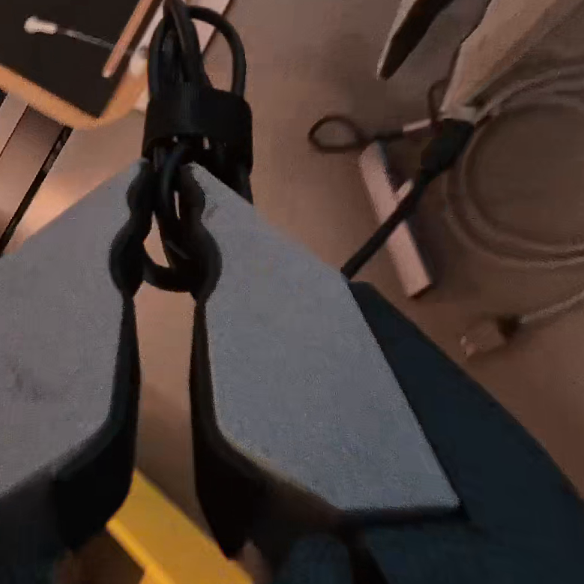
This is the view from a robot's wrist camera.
Along the camera's viewing axis, the surface at (68, 399) is 2.9 inches out.
Along the optical axis, the surface at (537, 246) is offset behind the surface at (205, 321) by 10.9 inches.
Of the surface at (520, 241) and the surface at (423, 537), the more distant from the viewpoint is the surface at (520, 241).
Of the surface at (517, 344) and the surface at (303, 82), the camera is farther from the surface at (303, 82).
The actual distance between the surface at (520, 241) and the surface at (68, 399) is close to 13.2 inches.
